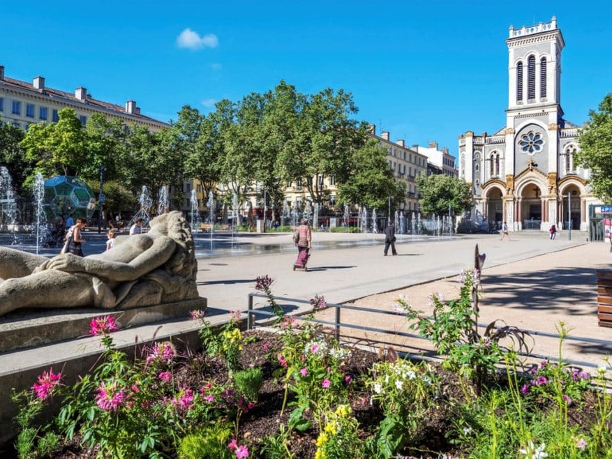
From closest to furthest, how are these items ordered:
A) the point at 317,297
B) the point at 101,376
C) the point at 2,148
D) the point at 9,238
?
the point at 101,376
the point at 317,297
the point at 9,238
the point at 2,148

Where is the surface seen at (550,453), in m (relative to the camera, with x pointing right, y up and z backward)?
(1.25, -1.14, -2.35)

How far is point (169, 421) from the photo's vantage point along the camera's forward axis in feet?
9.53

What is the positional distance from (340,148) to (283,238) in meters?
17.1

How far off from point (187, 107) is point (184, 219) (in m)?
56.9

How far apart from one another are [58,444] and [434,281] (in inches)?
392

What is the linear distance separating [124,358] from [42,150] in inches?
2139

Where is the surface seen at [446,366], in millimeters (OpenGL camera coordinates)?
(1042, -1015, -3408)

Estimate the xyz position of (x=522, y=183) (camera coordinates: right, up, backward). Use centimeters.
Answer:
(3318, 702, -7087)

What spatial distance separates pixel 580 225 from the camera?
68.0 m

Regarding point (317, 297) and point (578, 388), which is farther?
point (317, 297)

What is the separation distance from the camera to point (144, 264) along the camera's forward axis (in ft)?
16.0

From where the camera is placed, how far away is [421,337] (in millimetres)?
3854

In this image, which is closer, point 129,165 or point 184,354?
point 184,354

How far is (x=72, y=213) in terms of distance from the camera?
123 ft

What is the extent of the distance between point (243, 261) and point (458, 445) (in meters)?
14.0

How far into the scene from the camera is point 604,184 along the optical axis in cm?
3870

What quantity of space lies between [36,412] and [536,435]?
3.30 meters

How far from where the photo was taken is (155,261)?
502cm

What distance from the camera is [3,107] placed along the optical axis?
6208cm

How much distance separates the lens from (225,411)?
335 centimetres

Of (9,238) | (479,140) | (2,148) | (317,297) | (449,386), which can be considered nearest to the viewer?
(449,386)

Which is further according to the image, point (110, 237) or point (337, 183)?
point (337, 183)
